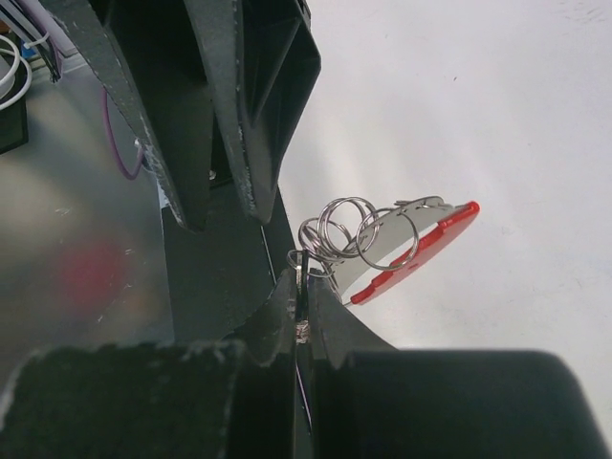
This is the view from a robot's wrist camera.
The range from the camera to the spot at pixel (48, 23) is 25.3 inches.
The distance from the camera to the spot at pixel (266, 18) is 5.1 inches.
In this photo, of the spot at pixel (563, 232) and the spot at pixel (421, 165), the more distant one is the spot at pixel (421, 165).
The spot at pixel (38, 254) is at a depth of 20.3 inches.
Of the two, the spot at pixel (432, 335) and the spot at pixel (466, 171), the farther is the spot at pixel (466, 171).
